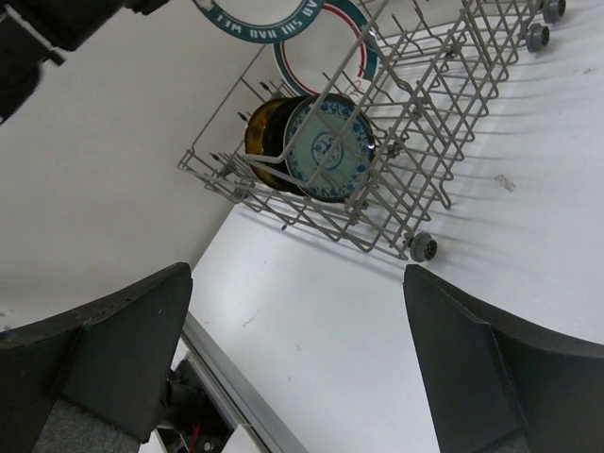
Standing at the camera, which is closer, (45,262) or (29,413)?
(29,413)

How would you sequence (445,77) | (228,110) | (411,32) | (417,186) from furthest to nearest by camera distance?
1. (228,110)
2. (411,32)
3. (445,77)
4. (417,186)

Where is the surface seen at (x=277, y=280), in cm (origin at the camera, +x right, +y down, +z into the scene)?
(-5.3, 9.3, 60.6)

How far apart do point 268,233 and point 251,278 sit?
0.299 ft

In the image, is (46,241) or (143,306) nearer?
(143,306)

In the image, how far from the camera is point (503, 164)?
0.444 m

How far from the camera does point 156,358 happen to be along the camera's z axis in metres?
0.116

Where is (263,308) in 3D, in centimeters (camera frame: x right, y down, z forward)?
(-7.4, 13.5, 59.5)

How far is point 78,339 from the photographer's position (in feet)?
0.257

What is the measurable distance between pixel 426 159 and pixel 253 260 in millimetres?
347

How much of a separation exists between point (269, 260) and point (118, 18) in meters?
0.489

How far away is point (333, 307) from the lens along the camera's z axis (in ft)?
1.654

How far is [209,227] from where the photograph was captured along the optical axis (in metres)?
0.817

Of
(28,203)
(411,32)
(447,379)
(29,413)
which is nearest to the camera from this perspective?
(29,413)

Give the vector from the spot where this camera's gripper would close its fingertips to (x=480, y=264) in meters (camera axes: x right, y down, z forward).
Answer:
(0.191, 0.025, 0.251)

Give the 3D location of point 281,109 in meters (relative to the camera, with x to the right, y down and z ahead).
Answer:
(-0.040, -0.160, 0.517)

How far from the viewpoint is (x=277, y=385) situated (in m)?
0.498

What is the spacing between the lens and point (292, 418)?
0.458m

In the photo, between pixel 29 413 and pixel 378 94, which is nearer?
pixel 29 413

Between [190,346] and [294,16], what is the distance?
56.3 centimetres

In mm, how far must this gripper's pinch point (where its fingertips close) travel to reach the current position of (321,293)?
391

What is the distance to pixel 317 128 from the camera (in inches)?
20.03

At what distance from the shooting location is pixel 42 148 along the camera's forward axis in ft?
1.996

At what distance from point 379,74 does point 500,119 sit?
0.226 metres

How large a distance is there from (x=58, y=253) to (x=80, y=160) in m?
0.172

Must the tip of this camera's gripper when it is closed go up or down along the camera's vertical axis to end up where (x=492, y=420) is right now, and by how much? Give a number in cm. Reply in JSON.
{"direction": "down", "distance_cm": 2.2}

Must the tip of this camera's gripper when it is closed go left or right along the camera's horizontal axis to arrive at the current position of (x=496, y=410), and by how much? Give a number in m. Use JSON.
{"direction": "right", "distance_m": 0.044}
